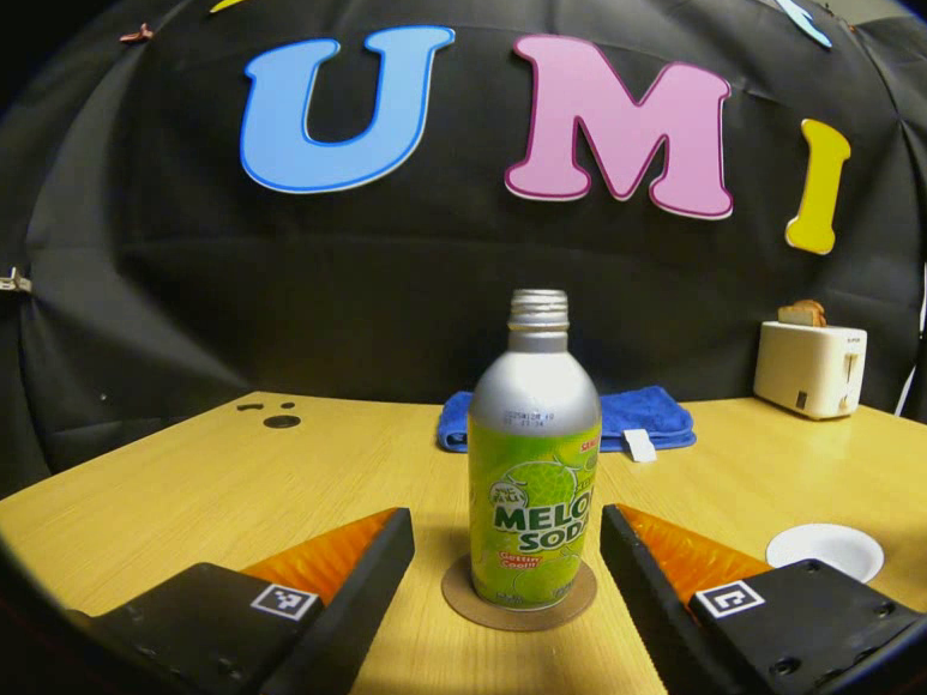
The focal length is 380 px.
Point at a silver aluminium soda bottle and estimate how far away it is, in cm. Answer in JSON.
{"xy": [534, 461], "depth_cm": 14.3}
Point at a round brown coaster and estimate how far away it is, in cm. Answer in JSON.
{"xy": [518, 620], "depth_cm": 15.1}
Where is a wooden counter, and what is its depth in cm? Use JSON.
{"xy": [218, 497], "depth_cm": 24.1}
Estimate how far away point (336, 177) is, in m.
0.409
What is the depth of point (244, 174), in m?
0.400
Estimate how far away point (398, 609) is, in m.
0.162
